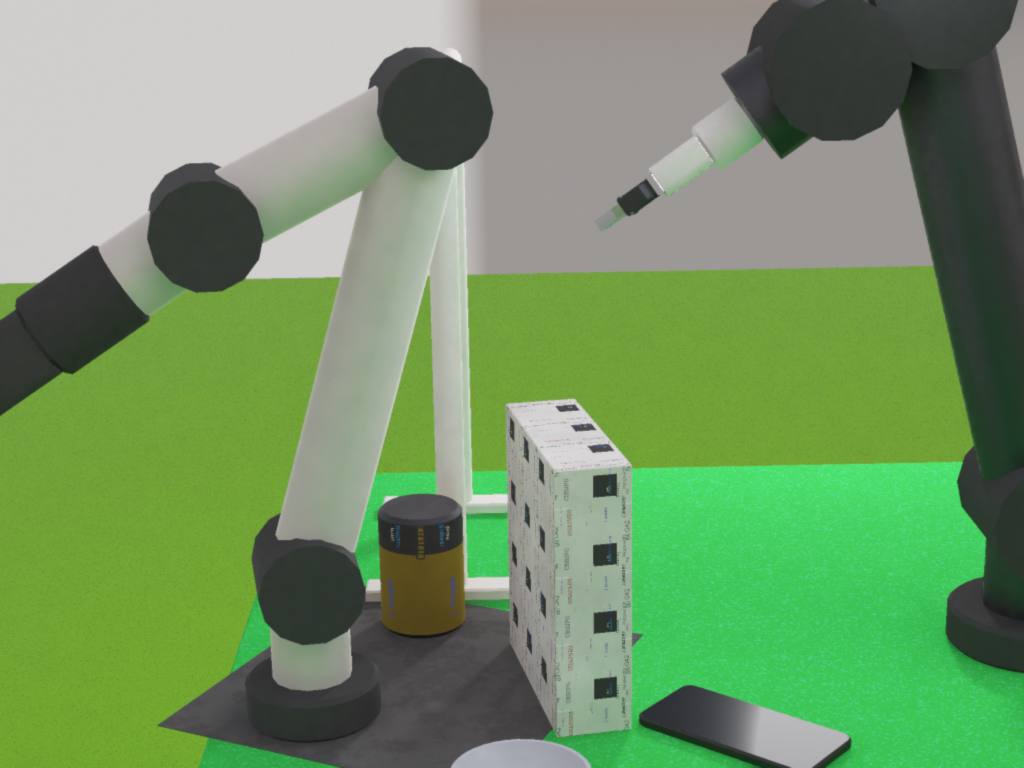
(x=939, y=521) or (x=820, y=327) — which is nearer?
(x=939, y=521)

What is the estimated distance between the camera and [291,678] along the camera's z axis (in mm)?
1356

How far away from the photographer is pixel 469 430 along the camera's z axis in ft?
5.936

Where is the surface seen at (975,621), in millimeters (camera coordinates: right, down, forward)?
(385, 197, 1462)

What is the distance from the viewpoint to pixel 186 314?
5.424 meters

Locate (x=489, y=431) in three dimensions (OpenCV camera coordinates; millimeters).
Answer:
(-54, 114, 4223)

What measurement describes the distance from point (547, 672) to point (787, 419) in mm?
2981

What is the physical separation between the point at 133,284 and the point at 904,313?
14.056ft

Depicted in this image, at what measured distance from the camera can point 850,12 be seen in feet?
4.254

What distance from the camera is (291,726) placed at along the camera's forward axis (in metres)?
1.342

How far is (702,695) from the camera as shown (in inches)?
55.04

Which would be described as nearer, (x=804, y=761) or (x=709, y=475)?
(x=804, y=761)

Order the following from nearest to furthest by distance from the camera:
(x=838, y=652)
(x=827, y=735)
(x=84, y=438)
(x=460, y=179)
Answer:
1. (x=827, y=735)
2. (x=838, y=652)
3. (x=460, y=179)
4. (x=84, y=438)

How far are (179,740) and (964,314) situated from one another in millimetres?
1704

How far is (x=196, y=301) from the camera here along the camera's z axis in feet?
18.342

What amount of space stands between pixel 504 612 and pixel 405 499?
139mm

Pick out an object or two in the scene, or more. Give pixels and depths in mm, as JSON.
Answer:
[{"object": "phone", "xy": [744, 730], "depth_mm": 1340}]

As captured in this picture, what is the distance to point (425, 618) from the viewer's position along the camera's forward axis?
1521mm
